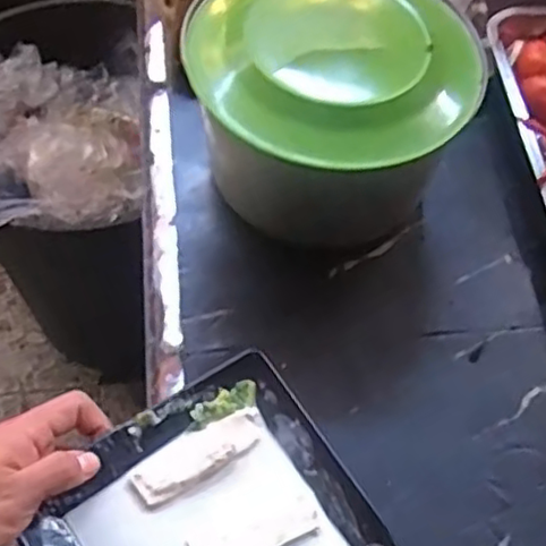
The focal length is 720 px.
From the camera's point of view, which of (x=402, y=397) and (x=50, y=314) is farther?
(x=50, y=314)

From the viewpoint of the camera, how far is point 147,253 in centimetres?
64.9

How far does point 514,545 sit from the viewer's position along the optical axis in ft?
1.71

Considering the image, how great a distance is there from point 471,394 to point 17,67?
3.002 ft

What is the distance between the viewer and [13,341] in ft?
4.93

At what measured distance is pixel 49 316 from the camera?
1303 mm

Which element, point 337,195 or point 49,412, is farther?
point 337,195

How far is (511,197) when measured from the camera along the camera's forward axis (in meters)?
0.69

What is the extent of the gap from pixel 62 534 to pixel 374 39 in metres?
0.42

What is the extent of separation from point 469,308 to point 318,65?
0.801 feet

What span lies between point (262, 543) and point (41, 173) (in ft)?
2.51

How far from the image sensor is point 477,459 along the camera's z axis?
55.4 centimetres

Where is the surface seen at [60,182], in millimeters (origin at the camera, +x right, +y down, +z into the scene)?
(-307, -128, 1077)

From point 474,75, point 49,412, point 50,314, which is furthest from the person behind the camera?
point 50,314

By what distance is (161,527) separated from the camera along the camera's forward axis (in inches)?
18.29

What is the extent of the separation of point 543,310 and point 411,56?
0.25 meters

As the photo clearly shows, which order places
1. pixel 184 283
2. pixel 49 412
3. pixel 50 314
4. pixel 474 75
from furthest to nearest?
pixel 50 314 > pixel 184 283 > pixel 474 75 > pixel 49 412

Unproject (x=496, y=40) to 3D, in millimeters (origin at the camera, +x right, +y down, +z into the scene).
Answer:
(232, -239, 758)

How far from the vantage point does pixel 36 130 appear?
1.11 metres

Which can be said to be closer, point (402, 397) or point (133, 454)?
point (133, 454)

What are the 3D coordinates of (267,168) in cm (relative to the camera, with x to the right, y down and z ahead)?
(-0.4, -9.3, 65.7)

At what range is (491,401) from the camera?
580 millimetres

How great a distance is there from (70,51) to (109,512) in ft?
3.29
